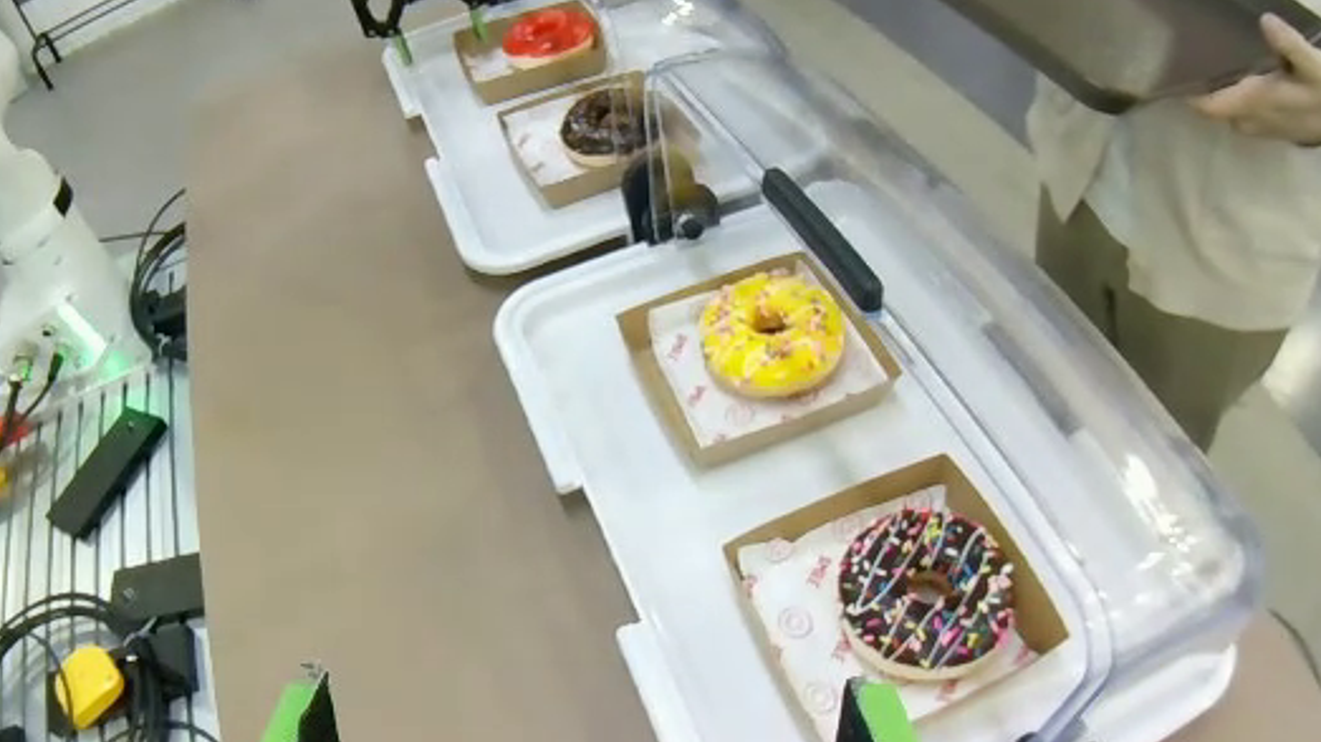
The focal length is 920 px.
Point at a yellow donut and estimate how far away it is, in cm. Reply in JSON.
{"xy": [771, 331], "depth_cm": 57.7}
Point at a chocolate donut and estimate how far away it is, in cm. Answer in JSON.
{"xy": [928, 579], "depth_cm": 43.7}
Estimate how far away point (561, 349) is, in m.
0.63
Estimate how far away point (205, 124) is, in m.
0.99
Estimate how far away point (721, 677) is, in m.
0.47
